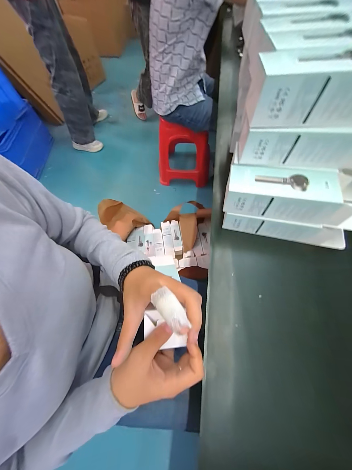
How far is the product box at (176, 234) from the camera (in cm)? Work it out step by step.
Endpoints: (173, 220), (179, 251)
Real span ≈ 20.7 cm
Span in pixels = √((179 − 173)² + (251 − 220)²) = 32 px
Focal length ≈ 170 px
Depth = focal length × real span ÷ span in pixels = 170 × 20.7 ÷ 32 = 110.0 cm
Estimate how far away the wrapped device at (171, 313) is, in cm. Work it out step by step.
Endpoints: (154, 292), (183, 333)
Real span ≈ 4.6 cm
Span in pixels = √((183 − 154)² + (333 − 292)²) = 50 px
Depth = focal length × real span ÷ span in pixels = 170 × 4.6 ÷ 50 = 15.6 cm
